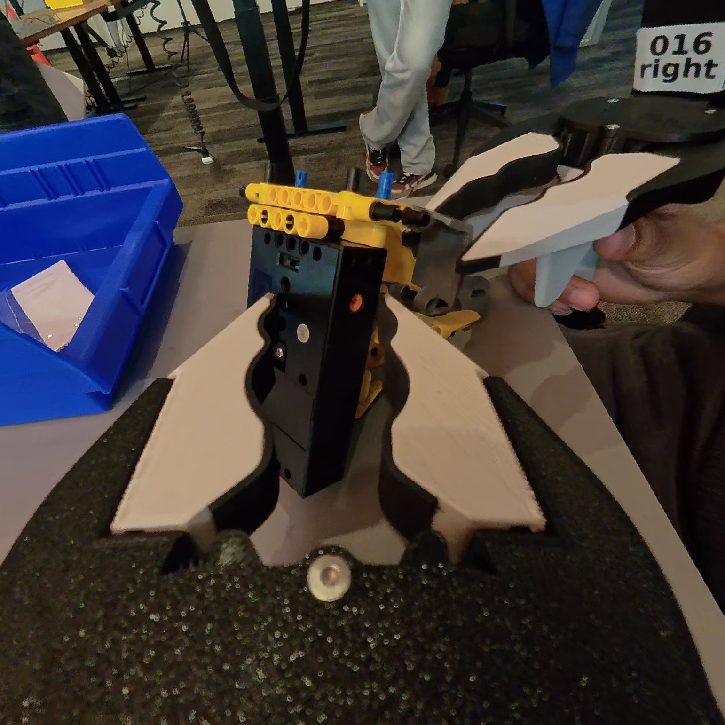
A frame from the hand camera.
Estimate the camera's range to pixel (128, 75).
3.593 meters
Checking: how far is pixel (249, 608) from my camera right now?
0.050 meters
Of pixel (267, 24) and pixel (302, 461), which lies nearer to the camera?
Pixel (302, 461)
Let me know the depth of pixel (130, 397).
0.226 meters
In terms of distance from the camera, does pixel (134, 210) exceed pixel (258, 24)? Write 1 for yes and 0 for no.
0
